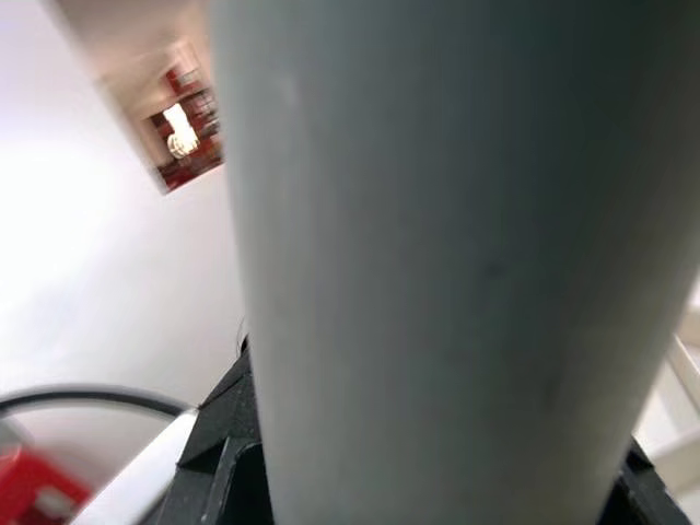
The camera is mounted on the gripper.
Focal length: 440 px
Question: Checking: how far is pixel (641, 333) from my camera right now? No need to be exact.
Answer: Estimated at 7 cm.

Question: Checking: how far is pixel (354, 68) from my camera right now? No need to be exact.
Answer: Estimated at 6 cm.

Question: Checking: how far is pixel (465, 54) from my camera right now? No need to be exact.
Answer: Estimated at 5 cm.

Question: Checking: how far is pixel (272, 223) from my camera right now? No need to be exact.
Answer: Estimated at 7 cm.

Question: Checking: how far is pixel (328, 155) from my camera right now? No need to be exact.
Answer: Estimated at 6 cm.

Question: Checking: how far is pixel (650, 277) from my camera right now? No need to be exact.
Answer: Estimated at 6 cm.

